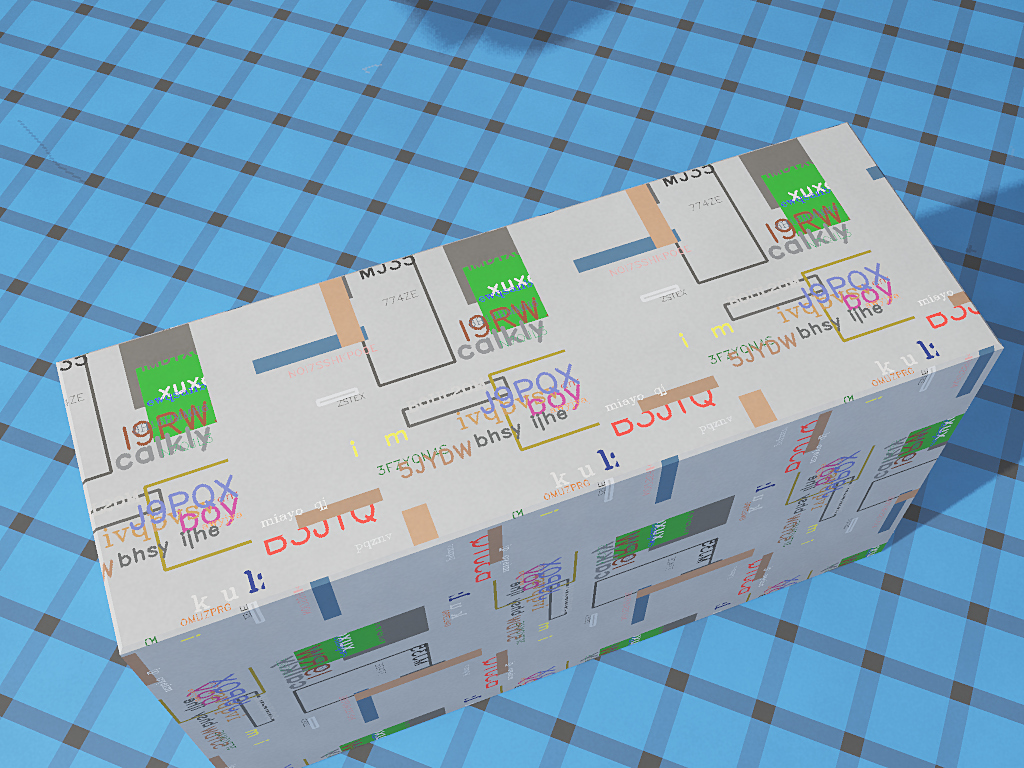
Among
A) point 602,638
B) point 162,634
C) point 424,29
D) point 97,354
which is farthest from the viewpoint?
point 424,29

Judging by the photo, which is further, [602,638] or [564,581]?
[602,638]

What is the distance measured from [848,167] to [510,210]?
0.440ft

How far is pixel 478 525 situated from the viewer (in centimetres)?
21.0

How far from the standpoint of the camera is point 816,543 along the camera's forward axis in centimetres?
28.3

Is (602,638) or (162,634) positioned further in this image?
(602,638)

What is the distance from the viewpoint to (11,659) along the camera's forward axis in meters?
0.297

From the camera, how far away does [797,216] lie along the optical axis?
0.798ft

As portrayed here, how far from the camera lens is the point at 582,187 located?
1.211 feet

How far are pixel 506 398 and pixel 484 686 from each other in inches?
3.47

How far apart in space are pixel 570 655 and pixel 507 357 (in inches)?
3.54

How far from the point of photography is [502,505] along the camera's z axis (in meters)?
0.212

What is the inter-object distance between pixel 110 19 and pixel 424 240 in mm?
140

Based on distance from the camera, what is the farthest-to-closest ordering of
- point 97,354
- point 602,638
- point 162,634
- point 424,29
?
point 424,29 → point 602,638 → point 97,354 → point 162,634

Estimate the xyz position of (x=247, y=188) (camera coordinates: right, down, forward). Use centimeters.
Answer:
(-7.9, -5.8, 37.1)

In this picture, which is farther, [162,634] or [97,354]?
[97,354]

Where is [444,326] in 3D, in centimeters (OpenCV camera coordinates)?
(-1.2, -1.1, 23.1)

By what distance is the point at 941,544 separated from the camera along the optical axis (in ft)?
1.014

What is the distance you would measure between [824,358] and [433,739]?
0.421 feet

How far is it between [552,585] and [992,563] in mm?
126

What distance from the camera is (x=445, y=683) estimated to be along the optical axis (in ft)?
0.885

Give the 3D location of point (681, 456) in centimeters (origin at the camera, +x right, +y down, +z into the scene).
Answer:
(2.9, 1.3, 21.7)

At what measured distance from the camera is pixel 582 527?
0.741 feet
